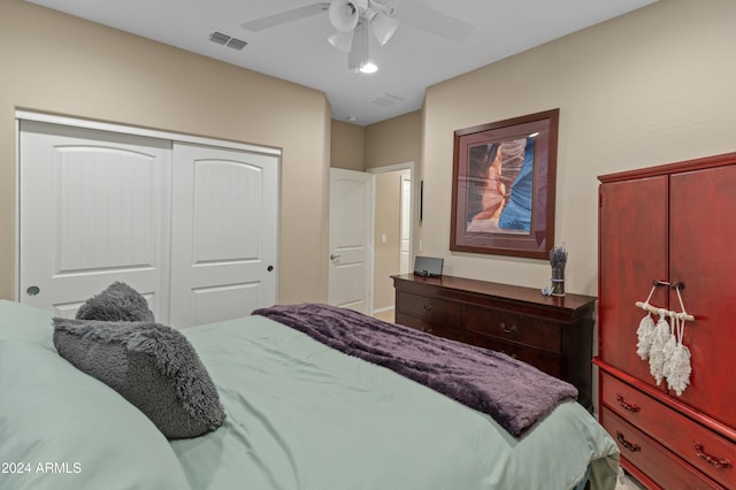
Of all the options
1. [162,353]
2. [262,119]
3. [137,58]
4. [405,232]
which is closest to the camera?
[162,353]

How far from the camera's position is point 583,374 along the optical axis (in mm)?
2400

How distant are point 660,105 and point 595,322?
143 cm

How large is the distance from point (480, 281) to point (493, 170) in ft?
3.11

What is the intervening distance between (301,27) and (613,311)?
8.86 ft

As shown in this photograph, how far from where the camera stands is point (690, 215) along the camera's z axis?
5.35 feet

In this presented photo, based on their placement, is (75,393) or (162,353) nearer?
(75,393)

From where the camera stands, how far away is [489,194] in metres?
3.12

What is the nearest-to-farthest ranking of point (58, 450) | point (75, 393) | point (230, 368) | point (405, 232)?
point (58, 450), point (75, 393), point (230, 368), point (405, 232)

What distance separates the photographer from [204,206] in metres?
3.12

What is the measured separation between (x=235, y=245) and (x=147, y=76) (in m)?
1.47

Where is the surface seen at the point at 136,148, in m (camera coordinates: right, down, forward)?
(-1.77, -0.73, 2.77)

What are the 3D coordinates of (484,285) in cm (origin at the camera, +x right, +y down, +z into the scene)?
(94, 33, 292)

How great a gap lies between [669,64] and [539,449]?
7.84 ft

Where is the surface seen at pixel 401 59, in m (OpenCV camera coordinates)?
(0.28, -1.53, 2.99)

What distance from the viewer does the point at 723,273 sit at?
1.50 meters

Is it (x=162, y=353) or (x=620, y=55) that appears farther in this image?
(x=620, y=55)

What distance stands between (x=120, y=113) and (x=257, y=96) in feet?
3.67

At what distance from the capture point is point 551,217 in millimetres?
2715

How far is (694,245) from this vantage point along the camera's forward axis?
5.30ft

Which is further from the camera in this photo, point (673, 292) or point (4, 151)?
point (4, 151)

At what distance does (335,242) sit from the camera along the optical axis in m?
4.49

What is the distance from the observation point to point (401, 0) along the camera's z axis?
6.80 ft
